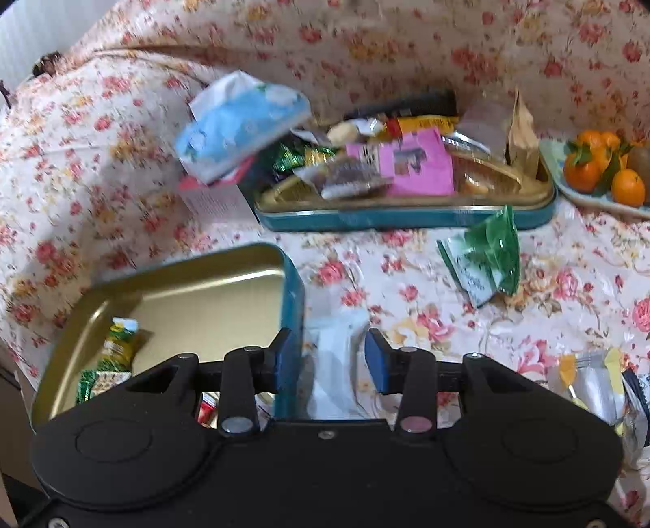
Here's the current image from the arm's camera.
<question>Depth estimate for the green pouch at (484,260), please.</question>
<answer>approx. 182 millimeters</answer>
<question>Which is farther out, the white sachet at (339,345) or the spot at (206,277)?</question>
<answer>the spot at (206,277)</answer>
<question>Which is farther from the spot the photo was taken from, the spot at (466,38) or the spot at (404,90)?</question>
<answer>the spot at (404,90)</answer>
<question>Calculate the distance from the green pouch at (484,260) to the white sachet at (339,345).</question>
<answer>approx. 109 millimeters</answer>
<question>How far does the spot at (185,67) lie from the point of view of this shot?</question>
<answer>approx. 335 millimeters</answer>
<question>Please tell me the depth of the spot at (186,104) as seen from the camera.</question>
<answer>approx. 349 millimeters</answer>
<question>Depth to the spot at (139,283), please.</question>
<answer>approx. 295 millimeters</answer>
